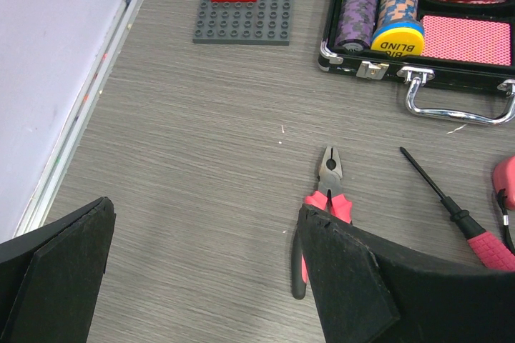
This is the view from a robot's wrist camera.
Q1. Which direction, right or left, takes the gripper farther from the red screwdriver handle at column 493, row 253?
A1. left

Q2. What vertical direction in the picture is the pliers at column 328, row 196 from the red screwdriver handle at column 493, row 253, up or down?
A2. up

Q3. What lateral direction in this image must the pliers at column 328, row 196 travel to become aligned with the gripper?
A3. left

Q4. Does a 80 mm forward stroke of the gripper carry the fingertips past the red screwdriver handle at column 493, row 253? Yes or no?
A4. yes

